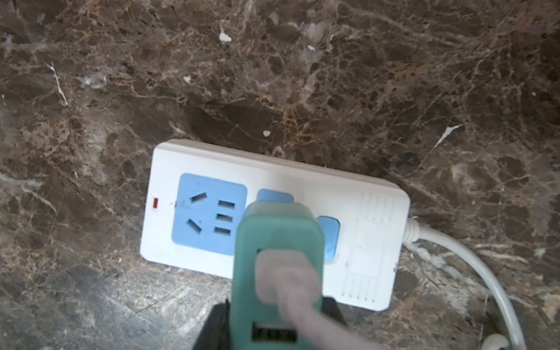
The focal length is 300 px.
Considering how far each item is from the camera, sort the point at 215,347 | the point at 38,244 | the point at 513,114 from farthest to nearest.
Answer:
the point at 38,244 > the point at 513,114 > the point at 215,347

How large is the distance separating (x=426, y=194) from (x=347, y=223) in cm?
6.0

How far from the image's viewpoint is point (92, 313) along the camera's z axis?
195 mm

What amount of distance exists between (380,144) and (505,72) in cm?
7.7

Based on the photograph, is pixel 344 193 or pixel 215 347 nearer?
pixel 215 347

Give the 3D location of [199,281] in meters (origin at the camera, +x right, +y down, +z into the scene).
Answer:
(-0.049, 0.060, 0.189)

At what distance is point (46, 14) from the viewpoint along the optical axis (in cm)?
16.8

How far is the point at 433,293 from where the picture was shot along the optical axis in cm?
18.5

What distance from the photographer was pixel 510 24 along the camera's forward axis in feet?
0.526

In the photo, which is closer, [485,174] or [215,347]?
[215,347]

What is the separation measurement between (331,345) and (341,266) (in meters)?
0.087

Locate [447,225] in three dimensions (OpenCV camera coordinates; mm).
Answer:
(96, 26, 178)

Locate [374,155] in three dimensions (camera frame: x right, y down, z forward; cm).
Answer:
(5.4, -1.1, 17.4)

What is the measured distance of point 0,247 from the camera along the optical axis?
191 millimetres

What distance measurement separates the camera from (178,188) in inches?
5.86

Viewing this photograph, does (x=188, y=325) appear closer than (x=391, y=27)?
No

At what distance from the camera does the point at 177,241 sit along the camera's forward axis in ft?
0.501

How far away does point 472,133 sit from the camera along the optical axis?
0.558 ft

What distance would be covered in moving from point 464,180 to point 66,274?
246 mm

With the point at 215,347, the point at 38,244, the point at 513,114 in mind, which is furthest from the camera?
the point at 38,244

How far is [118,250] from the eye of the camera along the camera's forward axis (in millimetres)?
188

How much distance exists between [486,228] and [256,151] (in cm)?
13.8

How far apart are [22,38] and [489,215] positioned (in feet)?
0.955
